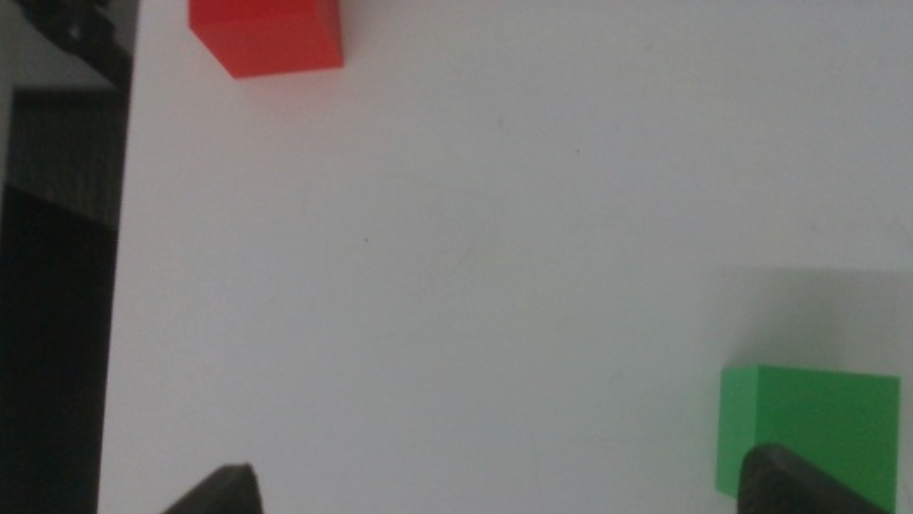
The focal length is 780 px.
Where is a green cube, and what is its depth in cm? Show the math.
Location: (811, 434)
Edges: (717, 429), (898, 445)
Apparent size = √((898 − 717)² + (445 − 429)²) = 182 px
Real size ≈ 6.6 cm
Depth = focal length × real size ÷ apparent size = 780 × 6.6 ÷ 182 = 28.3 cm
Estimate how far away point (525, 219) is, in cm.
34.7
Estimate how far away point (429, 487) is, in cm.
33.2
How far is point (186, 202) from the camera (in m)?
0.362
